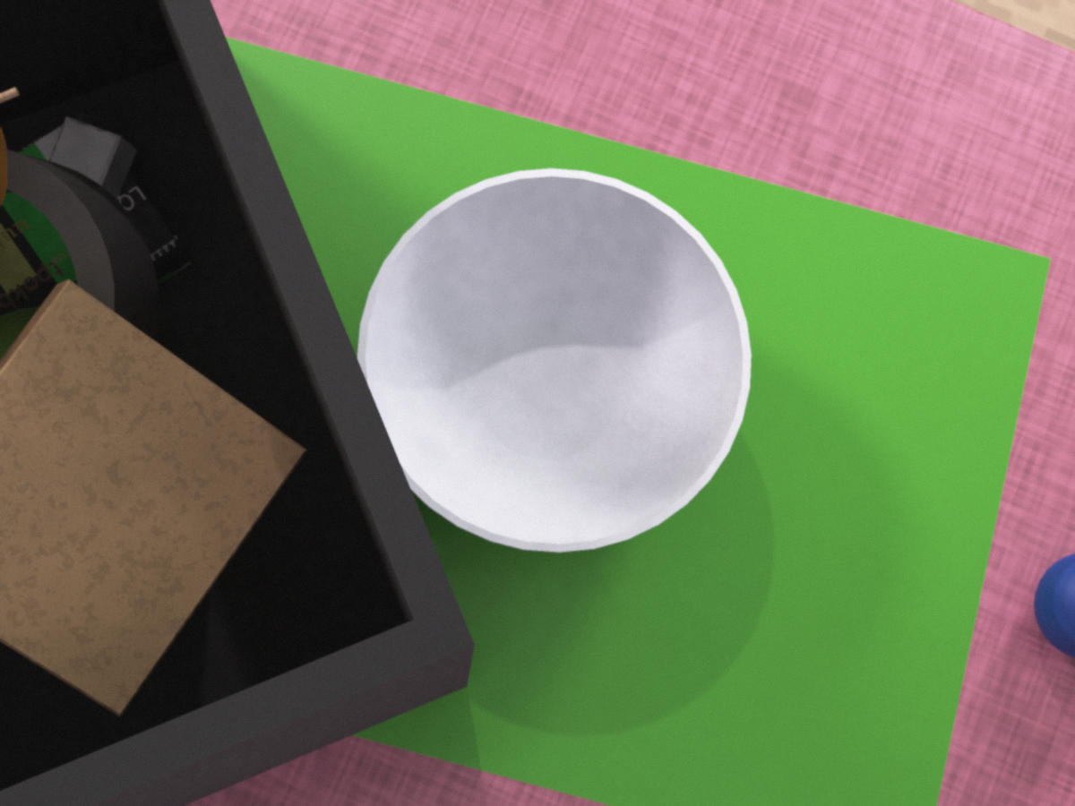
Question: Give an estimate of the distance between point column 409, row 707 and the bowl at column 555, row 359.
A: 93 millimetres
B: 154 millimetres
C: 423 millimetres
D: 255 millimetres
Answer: B

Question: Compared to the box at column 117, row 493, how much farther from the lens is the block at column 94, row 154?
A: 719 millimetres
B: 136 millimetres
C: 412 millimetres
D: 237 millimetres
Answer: B

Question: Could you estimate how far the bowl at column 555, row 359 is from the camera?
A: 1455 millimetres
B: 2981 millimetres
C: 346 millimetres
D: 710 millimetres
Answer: D

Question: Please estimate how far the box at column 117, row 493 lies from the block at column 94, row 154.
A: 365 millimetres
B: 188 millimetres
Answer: B

